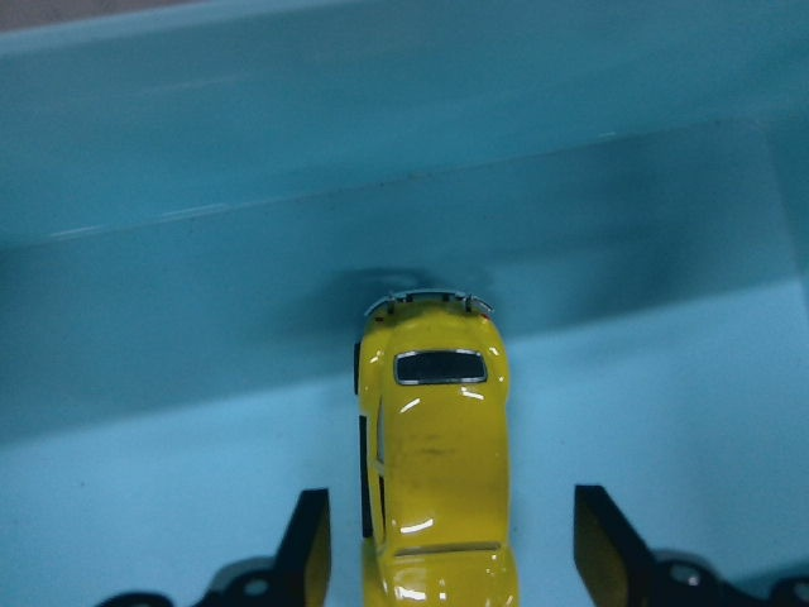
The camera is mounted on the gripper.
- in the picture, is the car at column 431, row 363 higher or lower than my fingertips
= Higher
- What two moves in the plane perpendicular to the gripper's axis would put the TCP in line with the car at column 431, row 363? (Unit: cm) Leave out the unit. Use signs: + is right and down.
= [-0.5, -4.0]
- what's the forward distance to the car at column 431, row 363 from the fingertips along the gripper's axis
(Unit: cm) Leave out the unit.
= 1.1
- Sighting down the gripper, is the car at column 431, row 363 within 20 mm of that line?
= No
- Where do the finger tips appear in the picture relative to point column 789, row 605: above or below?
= Above
